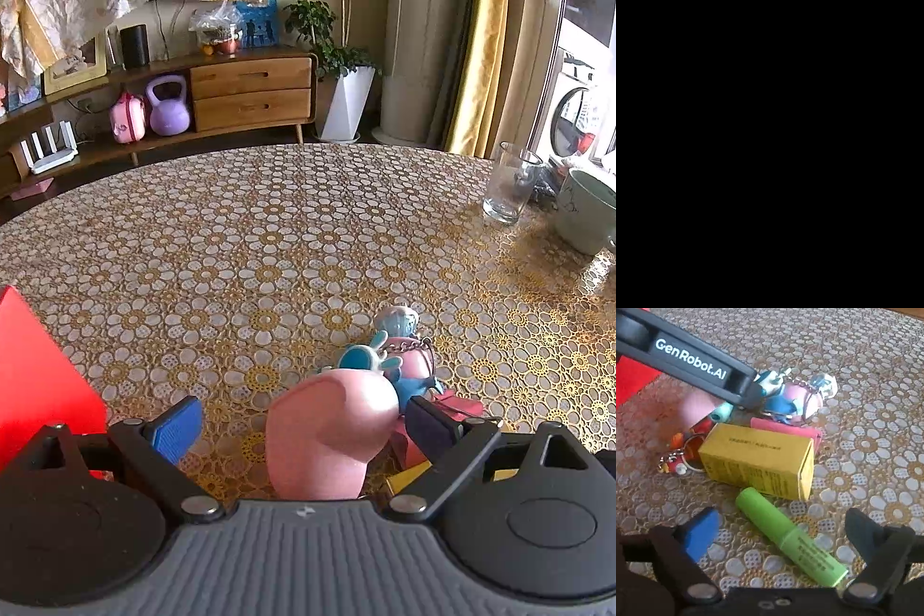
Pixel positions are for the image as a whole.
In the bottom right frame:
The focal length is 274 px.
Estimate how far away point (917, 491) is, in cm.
18.2
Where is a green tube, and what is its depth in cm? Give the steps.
Position in the image: (789, 540)
Edge pixels: (779, 550), (799, 527)
Size in the image = sqrt((799 - 779)^2 + (550 - 527)^2) = 30 px
True size ≈ 1.7 cm
Distance = focal length * true size / size in the image = 274 * 1.7 / 30 = 15.5 cm
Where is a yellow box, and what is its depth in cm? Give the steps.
Position in the image: (756, 459)
Edge pixels: (751, 487), (761, 429)
Size in the image = sqrt((761 - 751)^2 + (487 - 429)^2) = 59 px
True size ≈ 3.7 cm
Distance = focal length * true size / size in the image = 274 * 3.7 / 59 = 17.2 cm
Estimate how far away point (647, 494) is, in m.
0.182
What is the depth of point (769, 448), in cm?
16.4
